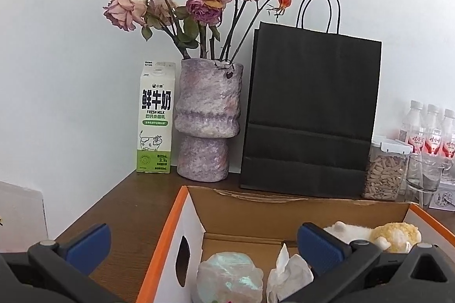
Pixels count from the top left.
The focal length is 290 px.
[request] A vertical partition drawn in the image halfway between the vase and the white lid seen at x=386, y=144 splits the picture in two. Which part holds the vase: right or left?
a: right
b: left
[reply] b
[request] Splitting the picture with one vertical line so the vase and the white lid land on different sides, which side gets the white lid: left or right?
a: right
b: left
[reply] a
